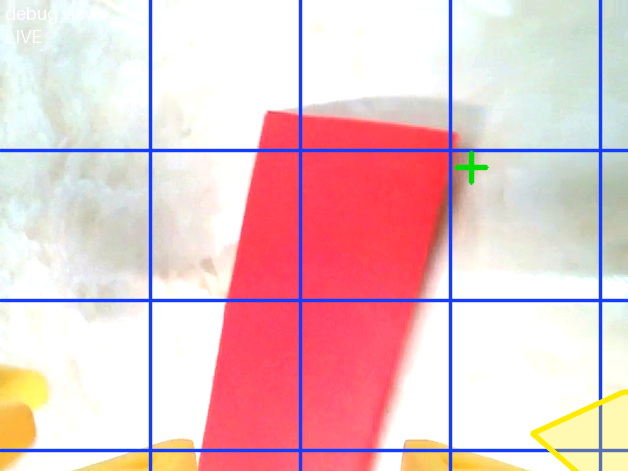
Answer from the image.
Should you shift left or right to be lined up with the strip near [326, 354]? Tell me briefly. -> It's right for the strip near [326, 354].
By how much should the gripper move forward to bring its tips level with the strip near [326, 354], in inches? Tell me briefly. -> 3.4 in forward.
